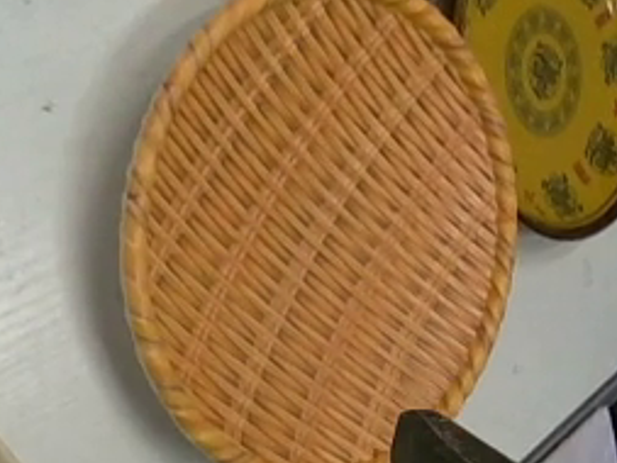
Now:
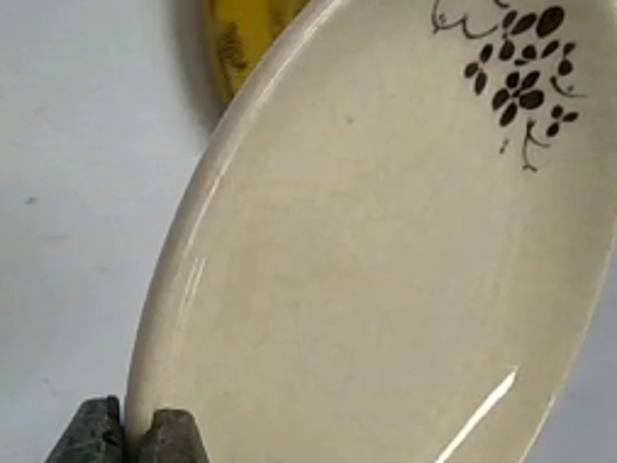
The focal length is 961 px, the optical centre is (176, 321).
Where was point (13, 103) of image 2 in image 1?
out of view
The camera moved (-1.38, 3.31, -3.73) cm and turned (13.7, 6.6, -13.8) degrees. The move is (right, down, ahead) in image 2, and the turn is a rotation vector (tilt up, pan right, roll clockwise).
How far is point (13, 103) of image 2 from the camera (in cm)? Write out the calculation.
Match in image 1: out of view, so can't triangulate
Estimated depth ≈ 31.7 cm
